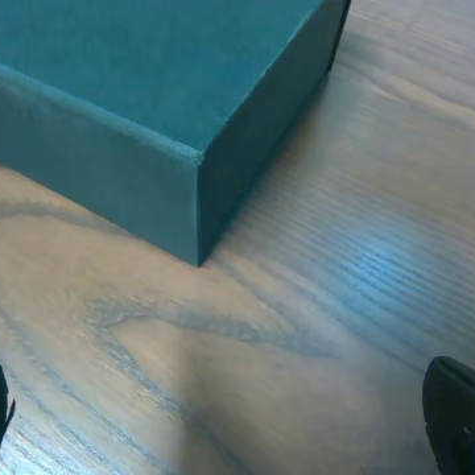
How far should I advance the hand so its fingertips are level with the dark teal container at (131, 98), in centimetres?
About 9.8 centimetres
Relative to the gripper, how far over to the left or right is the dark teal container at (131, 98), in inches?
Left: 1.2 inches
